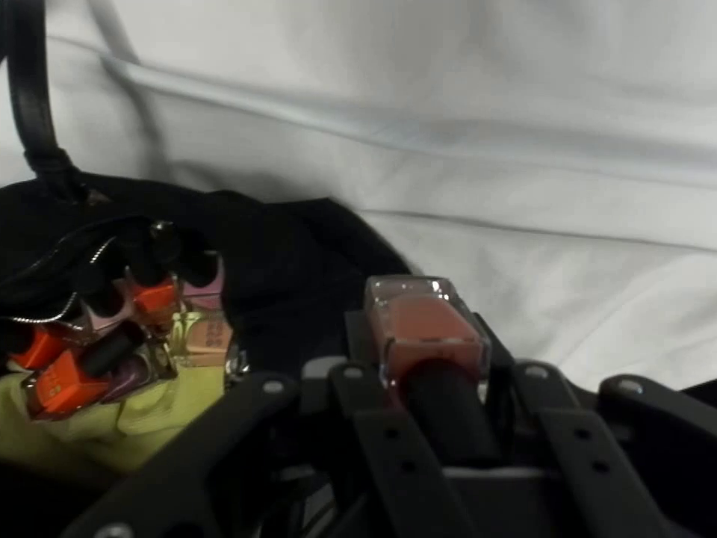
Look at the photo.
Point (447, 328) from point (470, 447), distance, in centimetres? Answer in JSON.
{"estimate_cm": 4.0}
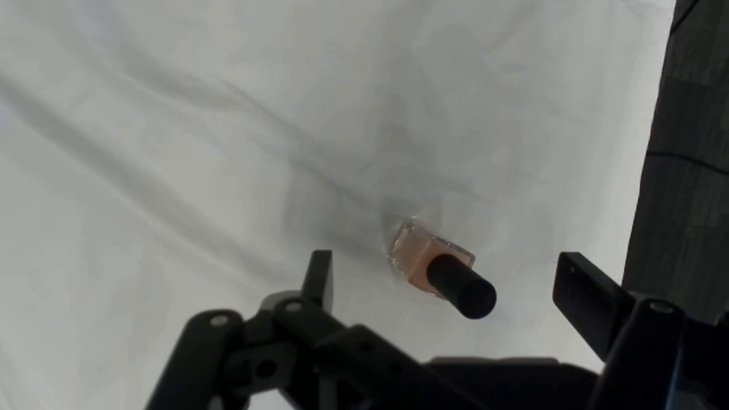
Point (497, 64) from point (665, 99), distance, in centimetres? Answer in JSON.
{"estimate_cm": 127.4}
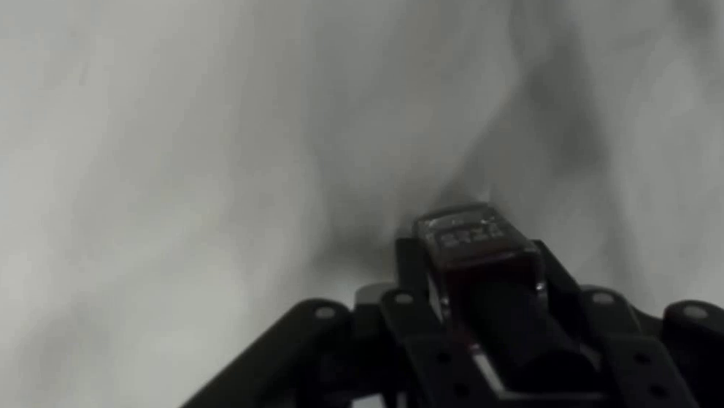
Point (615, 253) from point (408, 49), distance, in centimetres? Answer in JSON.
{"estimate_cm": 9.8}
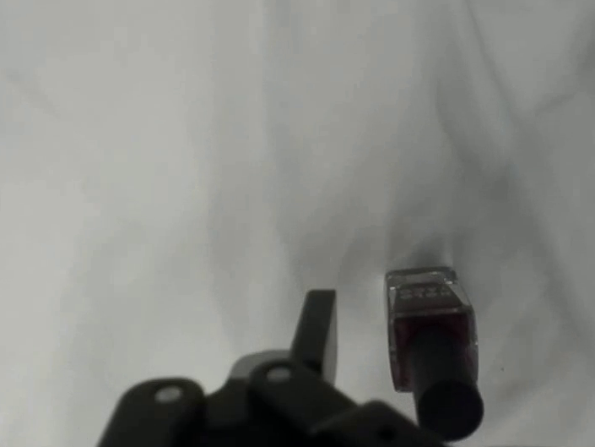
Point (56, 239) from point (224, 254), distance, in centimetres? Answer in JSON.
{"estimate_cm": 6.0}
